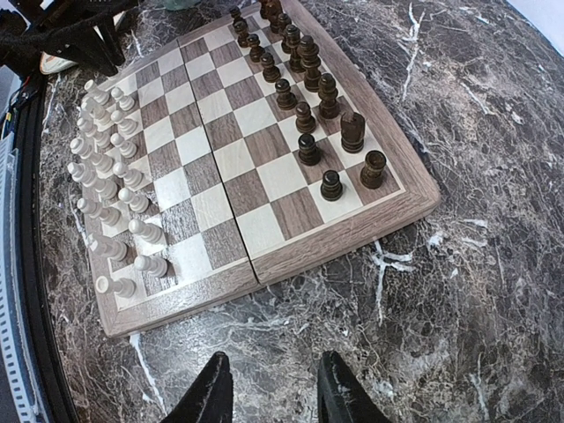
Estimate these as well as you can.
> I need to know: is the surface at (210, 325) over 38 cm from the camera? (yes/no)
no
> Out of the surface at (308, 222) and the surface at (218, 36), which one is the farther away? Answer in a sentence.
It would be the surface at (218, 36).
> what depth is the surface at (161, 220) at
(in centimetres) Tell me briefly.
About 23.2 cm from the camera.
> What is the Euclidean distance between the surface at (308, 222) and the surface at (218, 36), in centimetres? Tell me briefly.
About 22.8 cm.
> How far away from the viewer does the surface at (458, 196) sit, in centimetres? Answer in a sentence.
It's roughly 21.8 cm from the lens.
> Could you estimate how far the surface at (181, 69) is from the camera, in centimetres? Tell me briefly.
Estimated at 28.1 cm.
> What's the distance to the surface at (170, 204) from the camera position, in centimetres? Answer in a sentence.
The surface at (170, 204) sits about 23.5 cm away.
